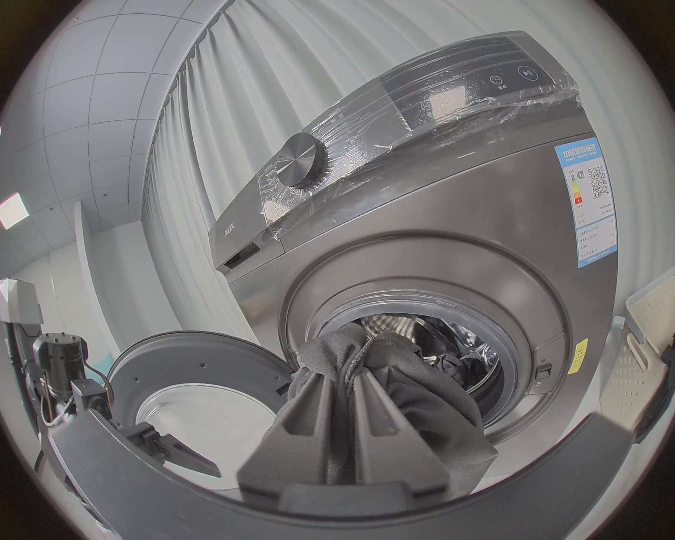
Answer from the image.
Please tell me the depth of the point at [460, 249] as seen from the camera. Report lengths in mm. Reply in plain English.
The point at [460, 249] is at a depth of 148 mm.

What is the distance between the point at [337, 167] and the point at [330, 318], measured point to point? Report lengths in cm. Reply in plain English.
A string stretched from the point at [337, 167] to the point at [330, 318] would measure 18.6 cm.

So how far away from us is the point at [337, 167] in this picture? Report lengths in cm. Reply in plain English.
The depth of the point at [337, 167] is 16.0 cm.

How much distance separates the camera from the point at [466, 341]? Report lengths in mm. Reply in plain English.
The point at [466, 341] sits 444 mm from the camera.

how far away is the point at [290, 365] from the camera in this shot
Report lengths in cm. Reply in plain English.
The point at [290, 365] has a depth from the camera of 32.5 cm.

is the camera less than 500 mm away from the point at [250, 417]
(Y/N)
Y.

